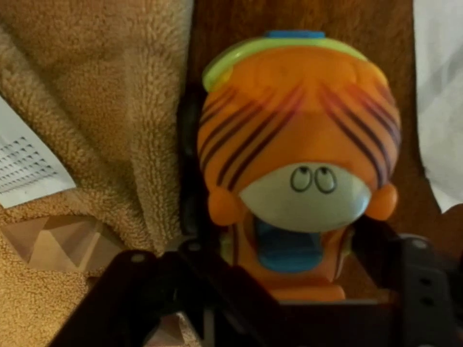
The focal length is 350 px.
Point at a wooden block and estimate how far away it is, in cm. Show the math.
Location: (69, 244)
Endpoints: (9, 243), (122, 243)
Span in pixels = 122 - 9 = 113 px
Physical span ≈ 5.8 cm
Distance = focal length * physical span / span in pixels = 350 * 5.8 / 113 = 18.0 cm
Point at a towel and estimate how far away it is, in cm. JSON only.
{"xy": [79, 59], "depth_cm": 15.3}
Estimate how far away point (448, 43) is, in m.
0.158
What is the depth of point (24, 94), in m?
0.139
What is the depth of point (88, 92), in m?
0.160
